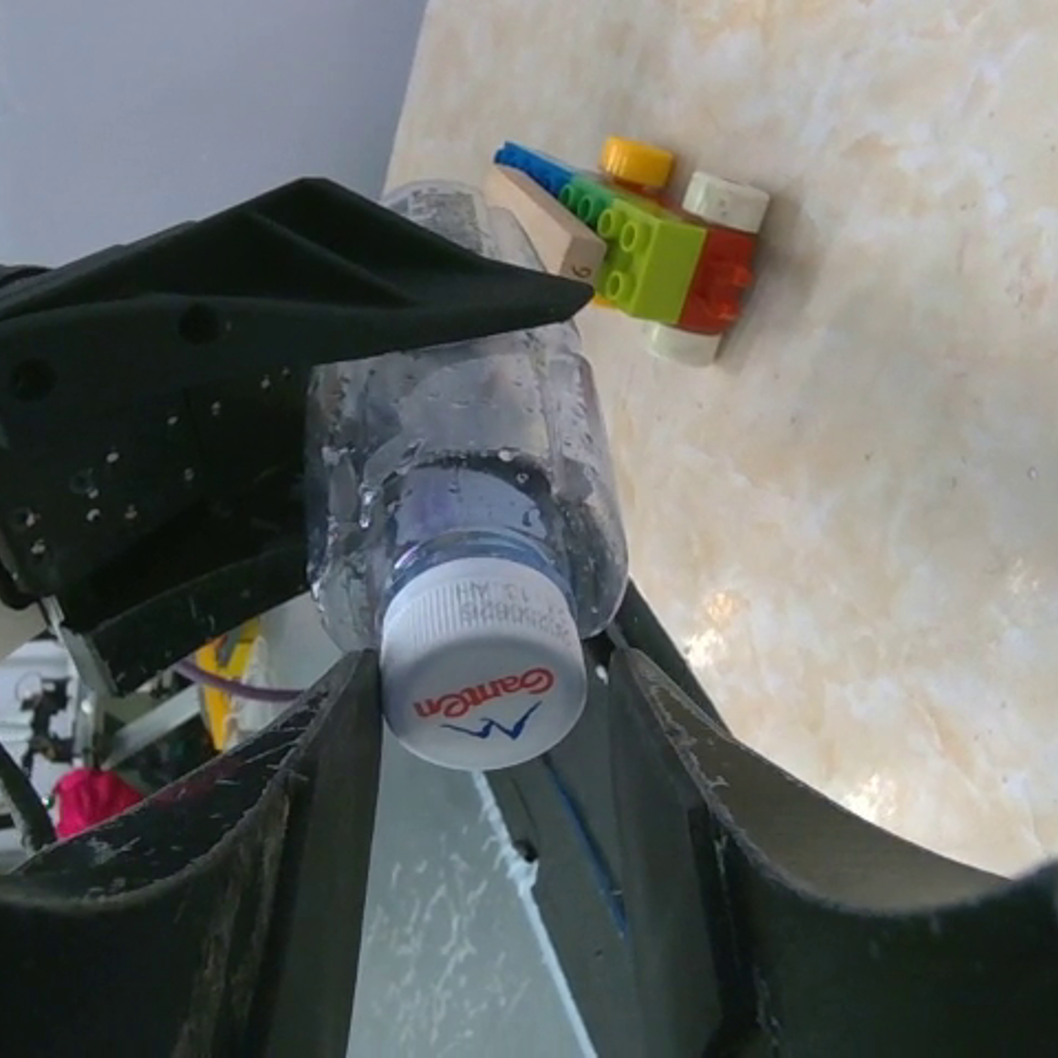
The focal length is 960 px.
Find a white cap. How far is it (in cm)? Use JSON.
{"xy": [479, 640], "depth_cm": 13.2}
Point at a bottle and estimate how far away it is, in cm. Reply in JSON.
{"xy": [466, 538], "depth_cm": 14.7}
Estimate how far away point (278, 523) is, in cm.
22.4
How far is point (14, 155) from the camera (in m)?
0.63
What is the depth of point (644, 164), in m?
0.36
